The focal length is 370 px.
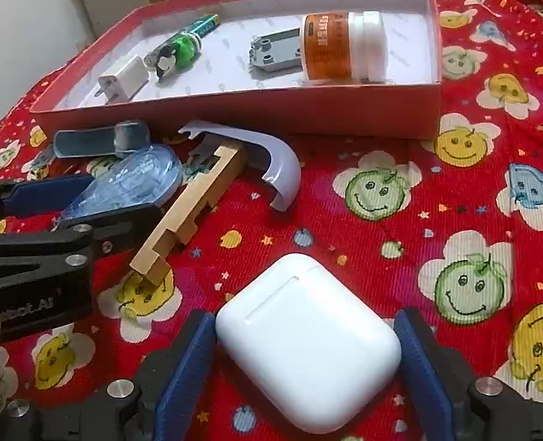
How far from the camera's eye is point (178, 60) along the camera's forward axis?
0.255 metres

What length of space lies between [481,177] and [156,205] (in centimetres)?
14.7

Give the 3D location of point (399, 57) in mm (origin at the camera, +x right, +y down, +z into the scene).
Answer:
(79, -104, 208)

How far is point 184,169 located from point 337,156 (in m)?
0.080

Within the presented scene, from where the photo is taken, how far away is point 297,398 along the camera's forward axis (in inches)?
3.82

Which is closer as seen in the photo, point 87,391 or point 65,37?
point 87,391

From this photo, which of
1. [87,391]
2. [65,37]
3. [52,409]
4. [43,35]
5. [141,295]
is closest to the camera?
[52,409]

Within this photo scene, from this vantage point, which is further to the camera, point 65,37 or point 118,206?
point 65,37

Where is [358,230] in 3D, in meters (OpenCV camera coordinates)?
(0.035, 0.004, 0.146)

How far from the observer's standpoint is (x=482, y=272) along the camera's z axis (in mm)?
118

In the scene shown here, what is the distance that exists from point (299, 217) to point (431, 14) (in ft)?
0.566

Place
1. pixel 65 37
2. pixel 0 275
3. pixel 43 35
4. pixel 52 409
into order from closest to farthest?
pixel 52 409 < pixel 0 275 < pixel 43 35 < pixel 65 37

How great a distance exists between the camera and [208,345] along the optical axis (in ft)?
0.367

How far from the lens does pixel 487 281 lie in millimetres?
115

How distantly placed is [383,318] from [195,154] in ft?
0.421

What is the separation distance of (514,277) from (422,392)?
0.199 feet

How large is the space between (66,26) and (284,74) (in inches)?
60.90

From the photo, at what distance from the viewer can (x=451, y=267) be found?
12.5cm

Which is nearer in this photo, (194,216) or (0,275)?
(0,275)

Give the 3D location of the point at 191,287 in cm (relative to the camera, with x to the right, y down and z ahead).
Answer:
(-3.3, 2.7, 14.8)

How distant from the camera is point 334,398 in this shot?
0.311 feet

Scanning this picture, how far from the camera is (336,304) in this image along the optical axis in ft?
0.362

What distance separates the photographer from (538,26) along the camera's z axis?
20.8 centimetres
